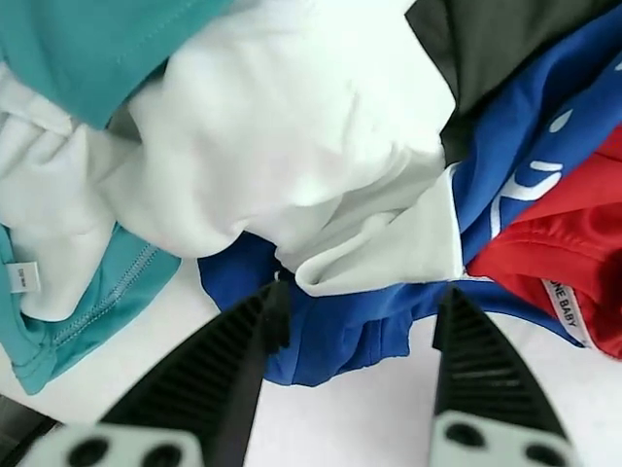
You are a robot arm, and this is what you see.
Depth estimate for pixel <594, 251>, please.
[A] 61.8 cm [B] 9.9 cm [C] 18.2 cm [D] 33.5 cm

[C]

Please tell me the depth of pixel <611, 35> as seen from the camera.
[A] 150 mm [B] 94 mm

[A]

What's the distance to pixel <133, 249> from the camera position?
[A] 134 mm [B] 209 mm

[B]

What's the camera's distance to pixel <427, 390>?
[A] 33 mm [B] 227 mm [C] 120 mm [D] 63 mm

[B]

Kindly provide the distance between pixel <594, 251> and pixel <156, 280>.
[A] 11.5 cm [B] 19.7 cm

[B]

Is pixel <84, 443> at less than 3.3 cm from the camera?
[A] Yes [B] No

[B]

